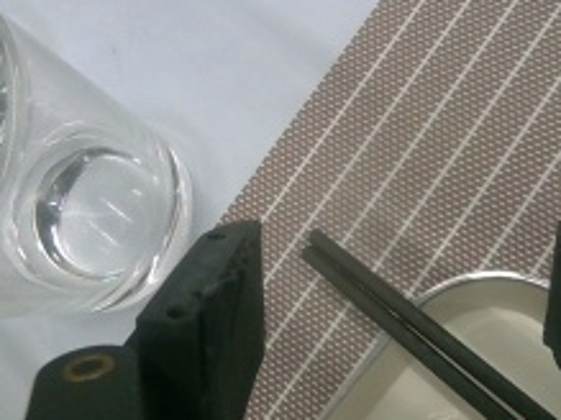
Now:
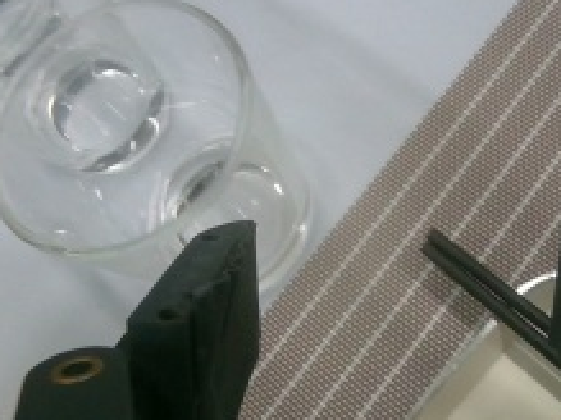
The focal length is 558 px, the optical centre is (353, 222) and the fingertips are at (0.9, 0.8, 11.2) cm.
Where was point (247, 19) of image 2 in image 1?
out of view
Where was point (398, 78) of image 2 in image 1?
[288, 34]
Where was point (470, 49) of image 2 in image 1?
out of view
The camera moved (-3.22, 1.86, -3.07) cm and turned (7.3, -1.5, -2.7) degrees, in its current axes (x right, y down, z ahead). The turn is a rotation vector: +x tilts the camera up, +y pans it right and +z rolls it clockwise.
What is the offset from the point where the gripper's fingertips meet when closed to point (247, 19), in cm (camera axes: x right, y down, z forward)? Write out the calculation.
In image 1: out of view, so can't triangulate
Depth by eye ~ 24.7 cm
Right of the camera = (x - centre x) * depth / focal length = (247 - 353) * 24.7 / 558 = -4.7 cm
Down from the camera = (y - centre y) * depth / focal length = (19 - 222) * 24.7 / 558 = -9.0 cm
Offset = (right, down, depth) - fingertips = (-4.7, -9.0, 24.7) - (0.9, 0.8, 11.2) = (-5.6, -9.8, 13.5) cm
Between the fingers? no
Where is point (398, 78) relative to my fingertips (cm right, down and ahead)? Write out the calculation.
In image 1: (288, 34)
Lens distortion: small
Corrected for the turn = (288, 34) rotated by (-7.3, 1.5, 2.7) degrees = (312, 108)
Parallax in x = 312 - 398 = -86 px
Pixels from centre = 312 - 353 = -41 px
Depth = (focal length * move right - pixels from centre * move ahead) / parallax = (558 * (-3.22) - (-41) * (-3.07)) / (-86) = (-1796.76 - 125.87) / (-86) = -1922.63 / (-86) = 22.4 cm
Right of the camera = (x - centre x) * depth / focal length = (398 - 353) * 22.4 / 558 = 1.8 cm
Down from the camera = (y - centre y) * depth / focal length = (78 - 222) * 22.4 / 558 = -5.8 cm
Offset = (right, down, depth) - fingertips = (1.8, -5.8, 22.4) - (0.9, 0.8, 11.2) = (0.9, -6.6, 11.2) cm
Between the fingers? no
